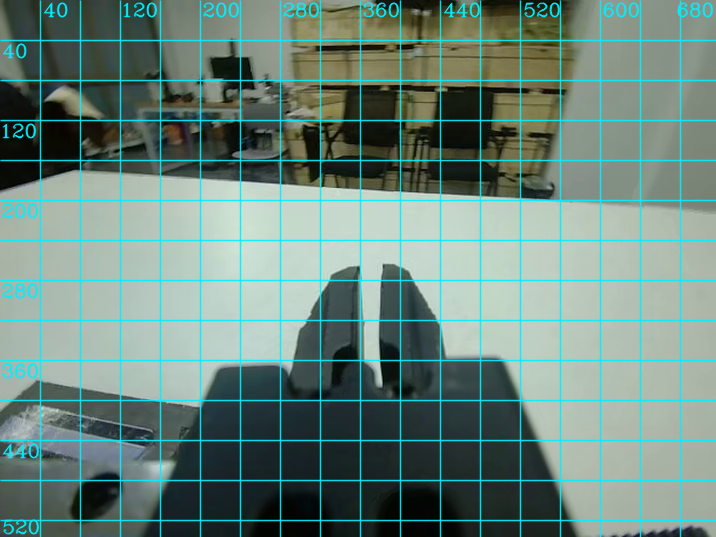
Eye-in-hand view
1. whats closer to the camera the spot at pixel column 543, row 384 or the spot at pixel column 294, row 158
spot at pixel column 543, row 384
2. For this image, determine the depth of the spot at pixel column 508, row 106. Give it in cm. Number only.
249
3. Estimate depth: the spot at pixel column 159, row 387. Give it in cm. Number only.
22
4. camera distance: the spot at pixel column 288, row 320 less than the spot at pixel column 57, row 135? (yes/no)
yes
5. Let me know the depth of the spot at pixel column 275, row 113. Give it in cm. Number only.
280
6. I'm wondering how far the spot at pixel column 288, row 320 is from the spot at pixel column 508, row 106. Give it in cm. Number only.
284
